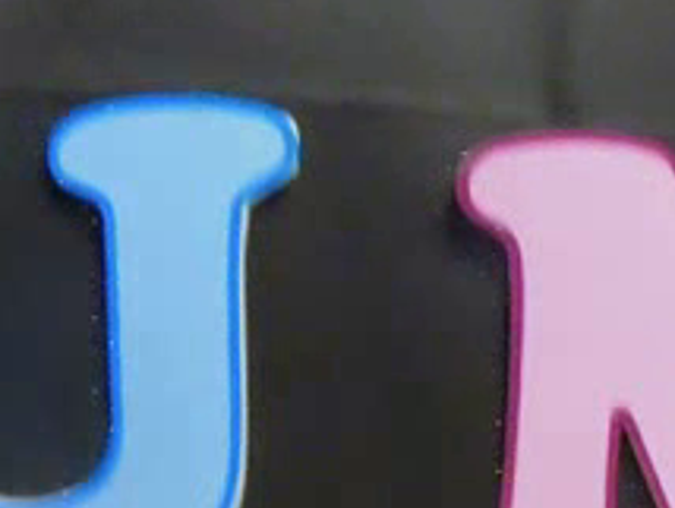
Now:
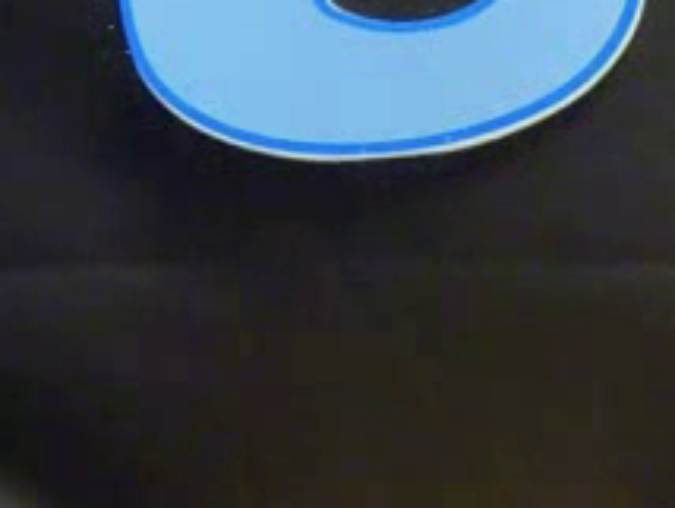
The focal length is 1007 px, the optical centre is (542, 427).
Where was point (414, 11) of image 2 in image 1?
[26, 488]
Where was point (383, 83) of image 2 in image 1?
out of view
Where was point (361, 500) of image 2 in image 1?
out of view
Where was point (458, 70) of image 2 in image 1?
out of view
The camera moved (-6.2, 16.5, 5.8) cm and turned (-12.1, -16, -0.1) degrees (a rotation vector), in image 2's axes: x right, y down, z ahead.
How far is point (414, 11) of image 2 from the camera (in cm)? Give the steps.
Same point in image 1: (26, 488)
Lens distortion: too large to triangulate
Depth by eye ≈ 47.9 cm
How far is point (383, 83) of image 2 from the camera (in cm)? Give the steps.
Same point in image 1: out of view, so can't triangulate
Depth by eye ≈ 48.9 cm
